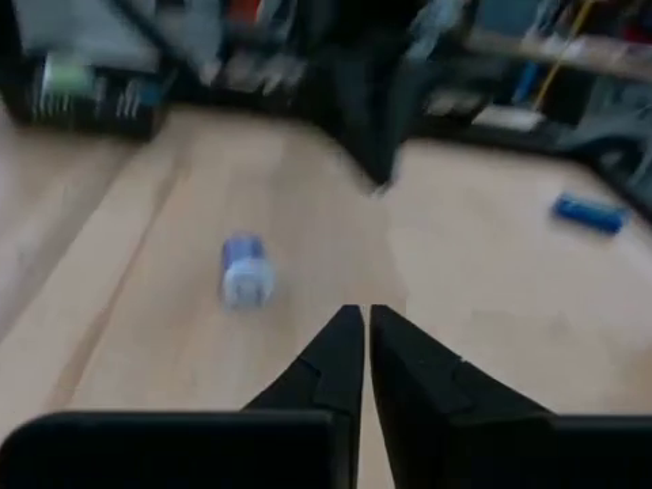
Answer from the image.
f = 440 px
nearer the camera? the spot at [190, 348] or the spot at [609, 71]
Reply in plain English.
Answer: The spot at [190, 348], it seems.
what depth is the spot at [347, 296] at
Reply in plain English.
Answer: I'd estimate 305mm.
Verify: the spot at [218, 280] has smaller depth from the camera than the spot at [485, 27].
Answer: yes
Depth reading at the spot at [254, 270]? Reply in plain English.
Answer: Depth: 269mm.
